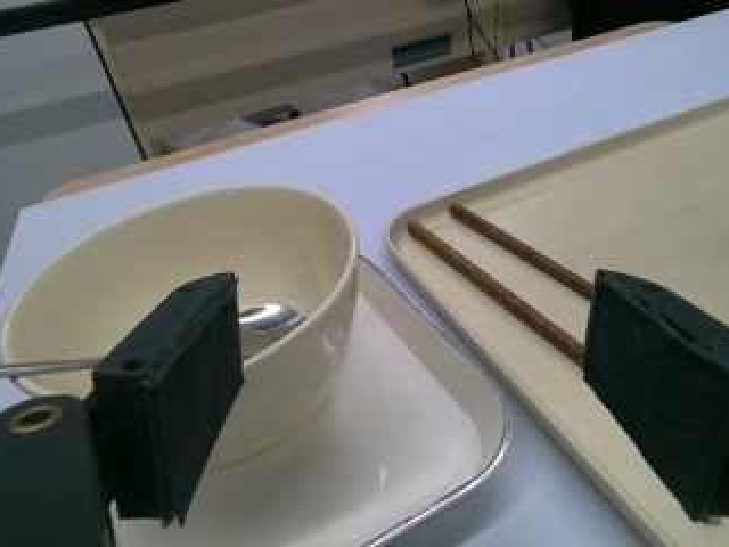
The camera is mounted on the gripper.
Need the closer of point (356, 158) and point (456, 185) to the camera.
[a] point (456, 185)
[b] point (356, 158)
Answer: a
Point (247, 35) closer than 100 cm to the lens?
[a] Yes
[b] No
Answer: b
Give me the depth of point (454, 194).
[a] 30.1 cm
[b] 13.8 cm
Answer: a
Which is at a greater distance from the camera, point (611, 429) or point (285, 265)?
[a] point (285, 265)
[b] point (611, 429)
Answer: a
Point (536, 516) is how far from the camera?
[a] 7.5 cm
[b] 15.5 cm
Answer: b
Give the 3D distance separating point (611, 429) and point (285, 265).
[a] 31.2 cm
[b] 14.4 cm
Answer: b
